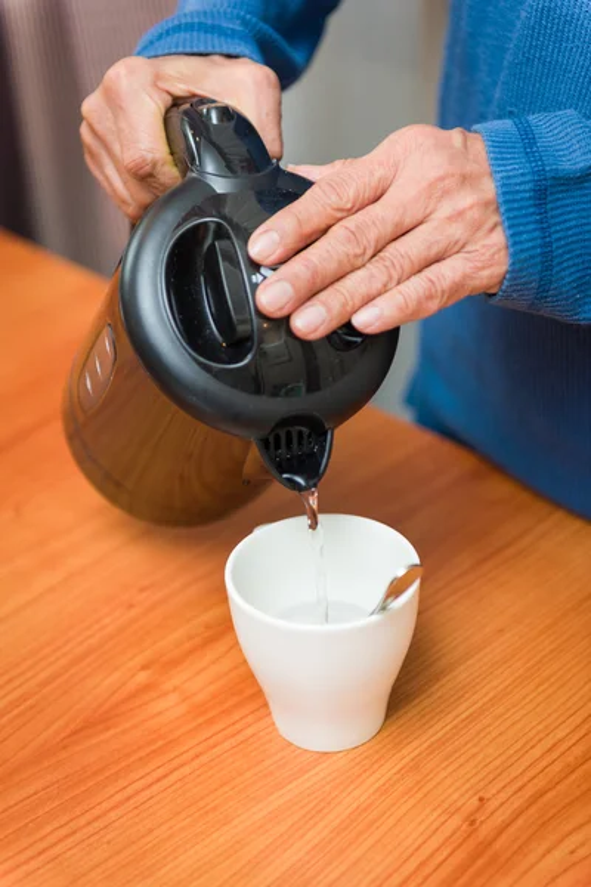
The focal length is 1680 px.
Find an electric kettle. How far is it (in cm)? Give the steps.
Location: (209, 346)
Endpoints: (194, 524), (223, 104)
Apparent size = sqrt((223 - 194)^2 + (524 - 104)^2) = 421 px
Physical size: about 19.6 cm
Distance from the camera = focal length * physical size / apparent size = 1680 * 19.6 / 421 = 78.2 cm
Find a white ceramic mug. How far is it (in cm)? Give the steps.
Location: (324, 657)
Endpoints: (303, 518), (336, 748)
Apparent size = sqrt((336 - 303)^2 + (748 - 518)^2) = 232 px
Physical size: about 11.3 cm
Distance from the camera = focal length * physical size / apparent size = 1680 * 11.3 / 232 = 81.8 cm
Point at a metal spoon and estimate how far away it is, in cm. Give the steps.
Location: (398, 586)
Endpoints: (371, 615), (418, 563)
Apparent size = sqrt((418 - 371)^2 + (615 - 563)^2) = 70 px
Physical size: about 3.3 cm
Distance from the camera = focal length * physical size / apparent size = 1680 * 3.3 / 70 = 79.2 cm
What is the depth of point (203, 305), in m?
0.765
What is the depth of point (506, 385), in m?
1.081
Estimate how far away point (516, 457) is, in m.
1.052
